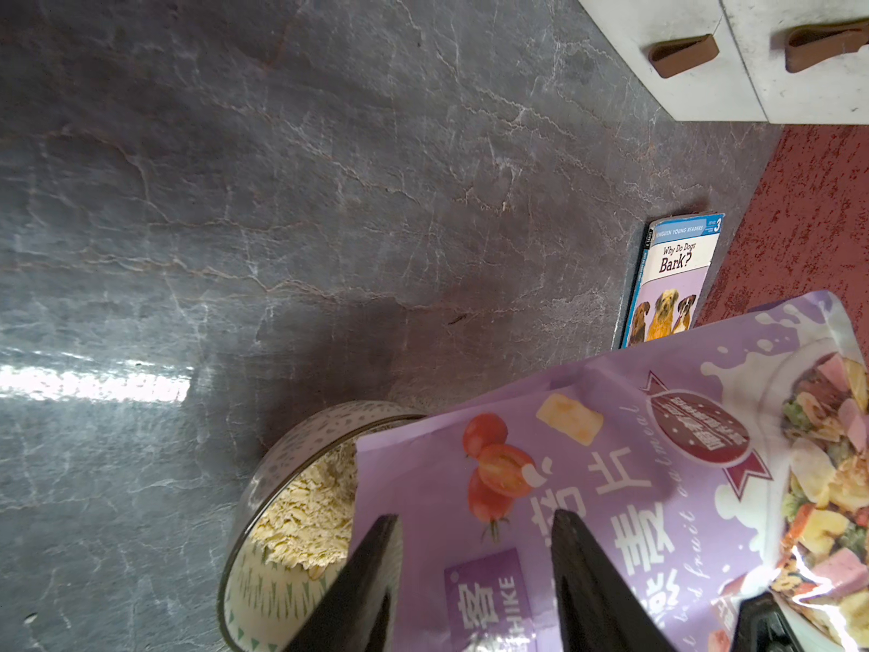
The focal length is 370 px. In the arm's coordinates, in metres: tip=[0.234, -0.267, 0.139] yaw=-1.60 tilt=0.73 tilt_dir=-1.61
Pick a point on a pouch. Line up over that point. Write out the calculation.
Pouch: pixel (637, 480)
Spot straight below the gripper: (303, 339)
Error right in the image ~ 0.060 m
Error up in the image ~ -0.015 m
Image right, in the arm's axes = (cos(yaw), sin(yaw)) = (cos(-1.60), sin(-1.60)) = (-0.029, -1.000)
Image up, in the arm's axes = (-sin(yaw), cos(yaw)) = (1.000, -0.029)
Move = error right * image right + error up * image up = 0.060 * (-0.029, -1.000) + (-0.015) * (1.000, -0.029) = (-0.017, -0.060) m
Goal = tip + move = (0.234, -0.267) + (-0.017, -0.060) = (0.217, -0.327) m
Distance to move = sqrt((-0.017)**2 + (-0.060)**2) = 0.062 m
Already lined up (within 0.02 m)? 0.062 >= 0.02, so no
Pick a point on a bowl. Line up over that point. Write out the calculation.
Bowl: pixel (298, 446)
Spot straight below the gripper: (303, 339)
Error right in the image ~ -0.021 m
Error up in the image ~ -0.020 m
Image right, in the arm's axes = (cos(yaw), sin(yaw)) = (cos(-1.60), sin(-1.60)) = (-0.029, -1.000)
Image up, in the arm's axes = (-sin(yaw), cos(yaw)) = (1.000, -0.029)
Move = error right * image right + error up * image up = -0.021 * (-0.029, -1.000) + (-0.020) * (1.000, -0.029) = (-0.019, 0.022) m
Goal = tip + move = (0.234, -0.267) + (-0.019, 0.022) = (0.215, -0.245) m
Distance to move = sqrt((-0.019)**2 + 0.022**2) = 0.029 m
Already lined up (within 0.02 m)? 0.029 >= 0.02, so no
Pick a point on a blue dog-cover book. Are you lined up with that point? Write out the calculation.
Blue dog-cover book: pixel (673, 277)
Spot straight below the gripper: (303, 339)
Error right in the image ~ 0.411 m
Error up in the image ~ -0.068 m (measured parallel to the ground, though from here the point appears above the landing spot)
Image right, in the arm's axes = (cos(yaw), sin(yaw)) = (cos(-1.60), sin(-1.60)) = (-0.029, -1.000)
Image up, in the arm's axes = (-sin(yaw), cos(yaw)) = (1.000, -0.029)
Move = error right * image right + error up * image up = 0.411 * (-0.029, -1.000) + (-0.068) * (1.000, -0.029) = (-0.080, -0.409) m
Goal = tip + move = (0.234, -0.267) + (-0.080, -0.409) = (0.154, -0.676) m
Distance to move = sqrt((-0.080)**2 + (-0.409)**2) = 0.417 m
Lined up (within 0.02 m)? 0.417 >= 0.02, so no
